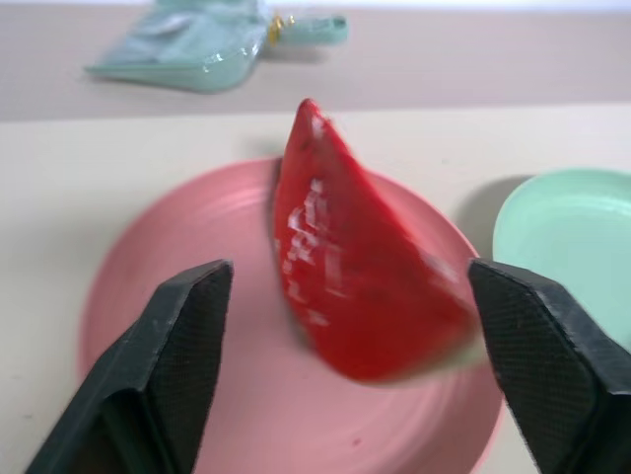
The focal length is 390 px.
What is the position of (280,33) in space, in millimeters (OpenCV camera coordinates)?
(-32, -186, 350)

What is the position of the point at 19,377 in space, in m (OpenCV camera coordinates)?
(-0.132, 0.062, 0.171)

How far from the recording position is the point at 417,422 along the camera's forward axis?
0.175 m

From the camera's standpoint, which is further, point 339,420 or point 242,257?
point 242,257

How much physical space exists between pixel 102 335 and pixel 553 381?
0.177 meters

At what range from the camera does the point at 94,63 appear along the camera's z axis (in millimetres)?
330

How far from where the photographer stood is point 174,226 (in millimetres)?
220

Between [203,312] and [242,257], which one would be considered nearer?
[203,312]

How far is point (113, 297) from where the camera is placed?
0.612 feet

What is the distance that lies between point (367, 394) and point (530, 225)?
0.524ft

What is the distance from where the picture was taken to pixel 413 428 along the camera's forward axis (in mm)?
174

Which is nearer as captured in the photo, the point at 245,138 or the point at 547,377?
the point at 547,377

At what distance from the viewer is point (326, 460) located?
6.36 inches

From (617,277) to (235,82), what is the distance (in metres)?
0.309

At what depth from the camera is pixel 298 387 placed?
181mm

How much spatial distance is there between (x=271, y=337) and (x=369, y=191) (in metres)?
0.091

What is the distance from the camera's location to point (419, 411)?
178mm

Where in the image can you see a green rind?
(463,356)
